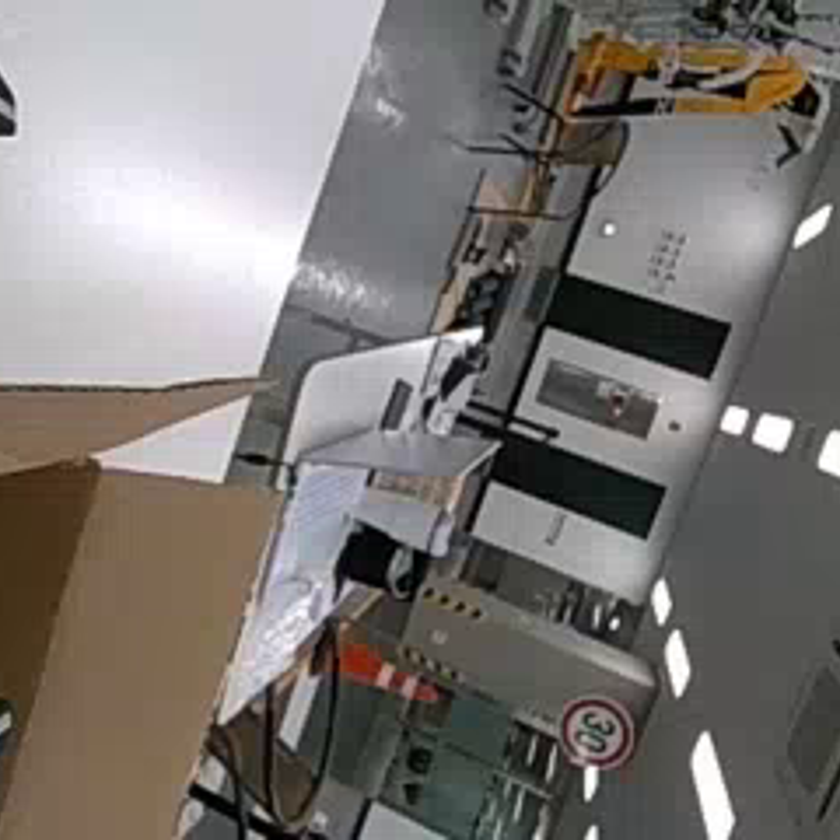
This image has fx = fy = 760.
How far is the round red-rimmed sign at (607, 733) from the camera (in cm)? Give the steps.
Real size ~ 44.4 cm
Opposite edges: (561, 733), (635, 733)
Apparent size = 635 - 561 = 74 px
Depth = focal length * real size / apparent size = 760 * 44.4 / 74 = 456.0 cm
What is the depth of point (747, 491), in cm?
726.1
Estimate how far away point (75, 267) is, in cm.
38.3
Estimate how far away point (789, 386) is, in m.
7.230
